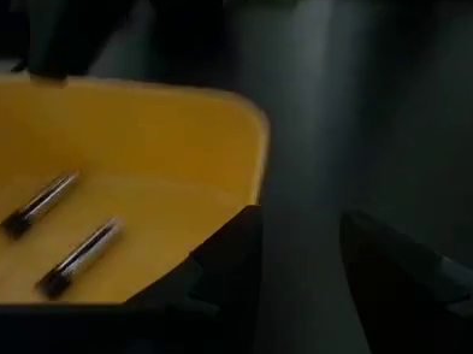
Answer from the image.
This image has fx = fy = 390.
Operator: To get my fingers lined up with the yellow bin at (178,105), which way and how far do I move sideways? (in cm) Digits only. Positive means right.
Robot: -5
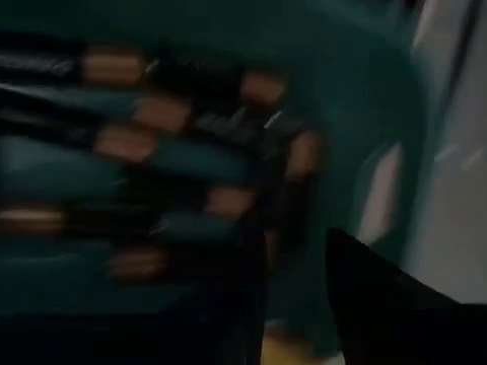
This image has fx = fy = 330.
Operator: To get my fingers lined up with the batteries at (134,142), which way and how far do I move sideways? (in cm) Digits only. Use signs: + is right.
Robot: -6
